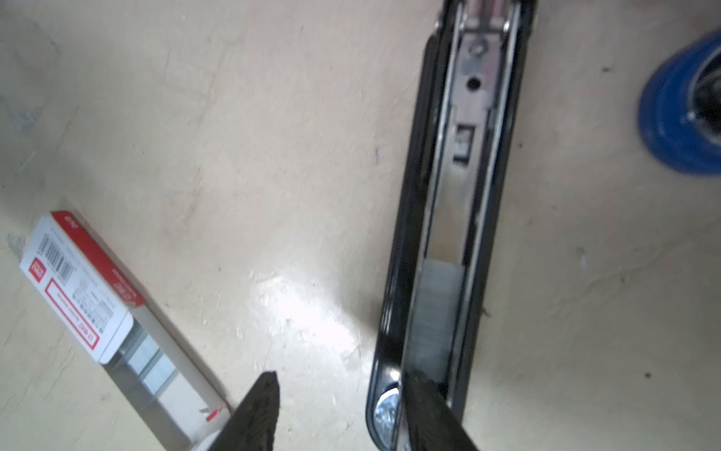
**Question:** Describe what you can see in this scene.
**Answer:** An open stapler lies on a pale, slightly marked surface, with the dark gripper fingers close to its lower end. To the left is a small, partly open box with staples inside. Part of a round blue object shows at the right edge.

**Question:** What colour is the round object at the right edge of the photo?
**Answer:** It is blue on the outside, with a dark middle.

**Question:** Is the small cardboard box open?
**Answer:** Yes, the box is partly slid open, showing what's inside.

**Question:** Please report the distance between the lens and the stapler at pixel (475, 143). Report lengths in cm. Round it. Leave out the unit.
**Answer:** 9

